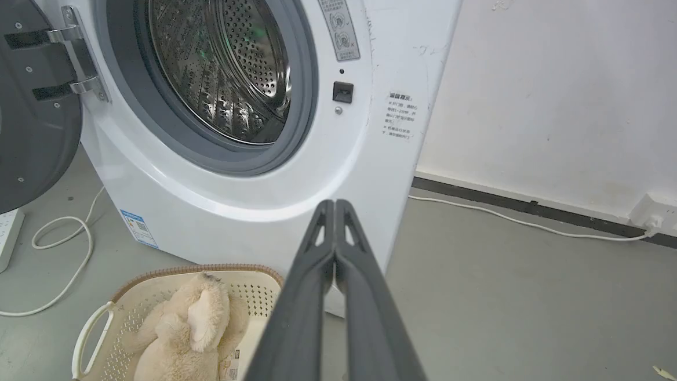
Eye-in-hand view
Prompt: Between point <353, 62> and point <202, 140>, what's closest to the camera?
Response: Point <353, 62> sits closer.

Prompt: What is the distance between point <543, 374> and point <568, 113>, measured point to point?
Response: Approximately 59.6 centimetres.

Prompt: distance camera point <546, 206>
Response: Around 84.9 centimetres.

